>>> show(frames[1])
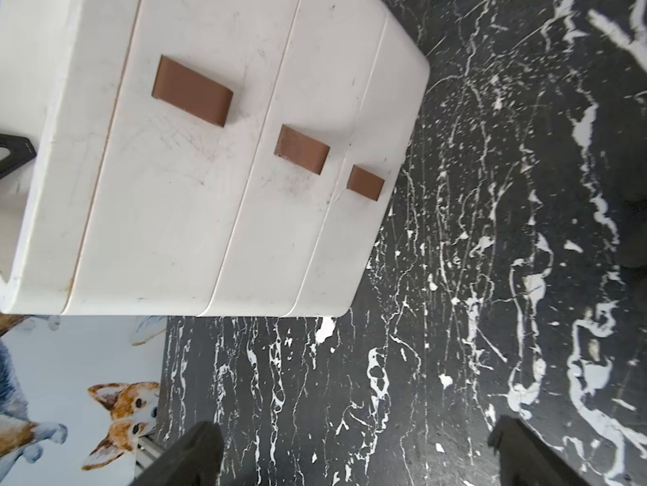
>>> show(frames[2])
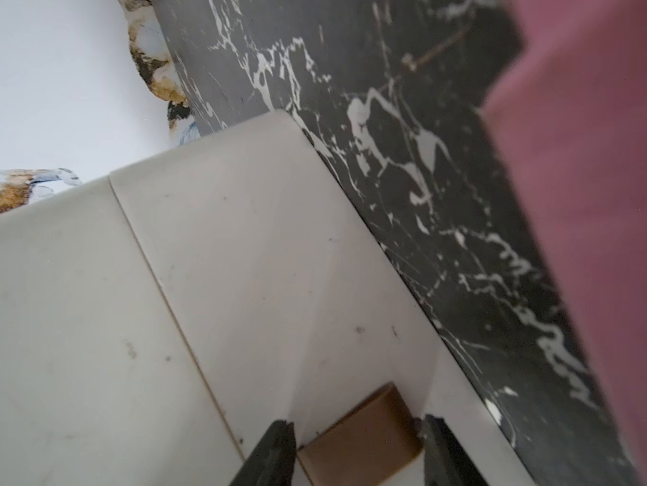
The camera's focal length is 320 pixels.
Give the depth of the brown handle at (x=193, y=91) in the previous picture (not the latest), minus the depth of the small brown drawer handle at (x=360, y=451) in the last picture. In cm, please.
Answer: 7.4 cm
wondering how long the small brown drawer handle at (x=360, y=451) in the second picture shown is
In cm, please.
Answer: 3.7 cm
